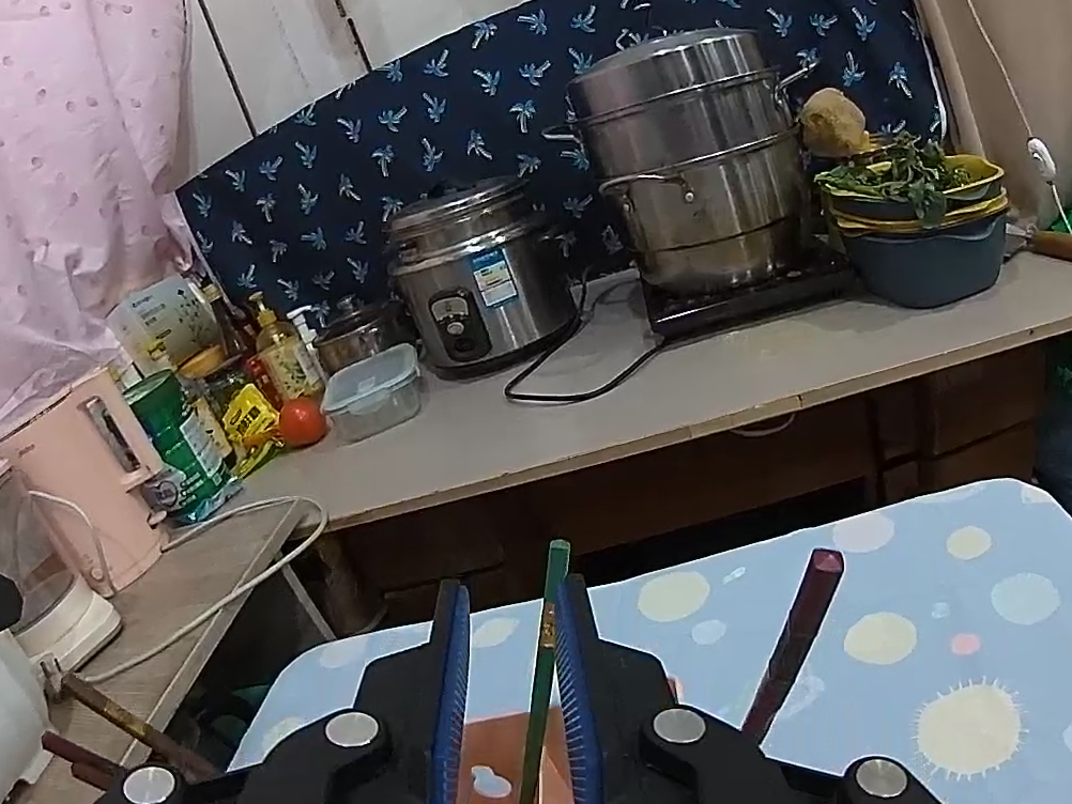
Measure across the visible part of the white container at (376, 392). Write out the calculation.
True size: about 14.2 cm
Edge pixels: (325, 415), (418, 376)
Apparent size = sqrt((418 - 325)^2 + (415 - 376)^2) = 101 px
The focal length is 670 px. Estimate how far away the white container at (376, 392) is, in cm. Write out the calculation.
Distance = focal length * true size / apparent size = 670 * 14.2 / 101 = 94.2 cm
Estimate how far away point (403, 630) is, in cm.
57.8
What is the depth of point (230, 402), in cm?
106.1
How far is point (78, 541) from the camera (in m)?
0.676
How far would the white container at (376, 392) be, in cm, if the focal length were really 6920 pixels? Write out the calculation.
Distance = focal length * true size / apparent size = 6920 * 14.2 / 101 = 972.9 cm
